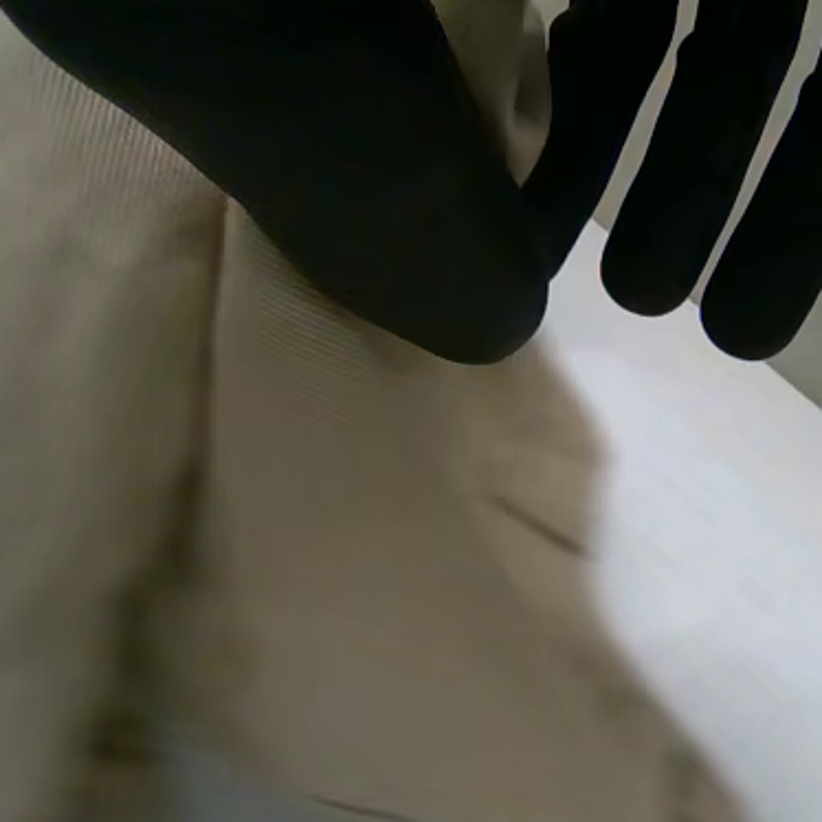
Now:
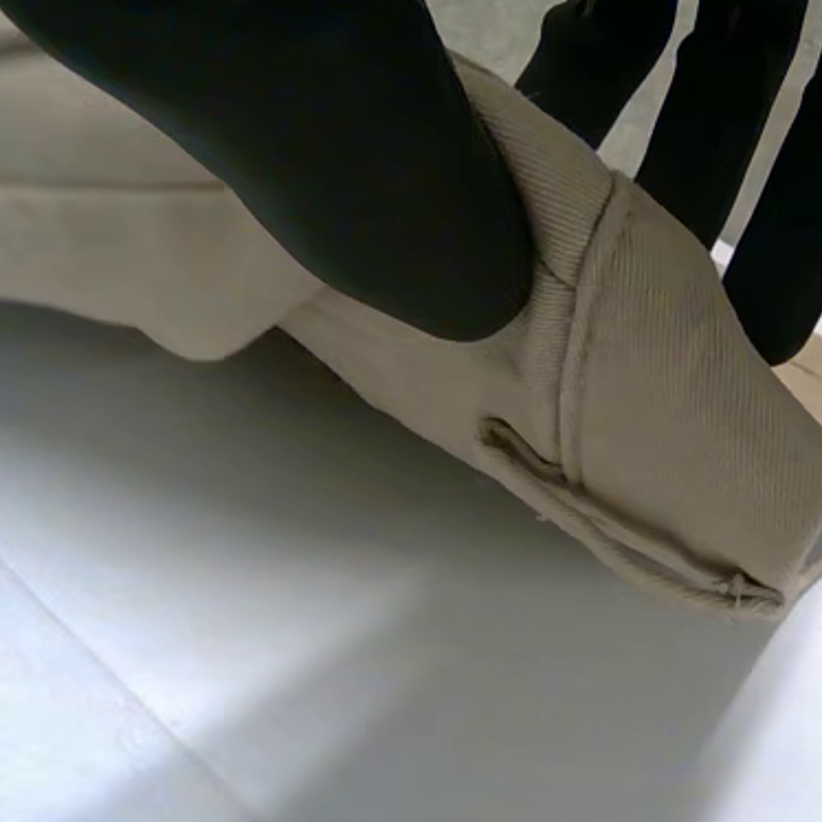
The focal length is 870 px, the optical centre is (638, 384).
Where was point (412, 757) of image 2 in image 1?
out of view
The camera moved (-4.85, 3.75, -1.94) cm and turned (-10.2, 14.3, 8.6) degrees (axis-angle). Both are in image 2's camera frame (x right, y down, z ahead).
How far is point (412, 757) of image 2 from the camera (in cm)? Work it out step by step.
In image 1: out of view, so can't triangulate
Depth by eye ≈ 17.6 cm
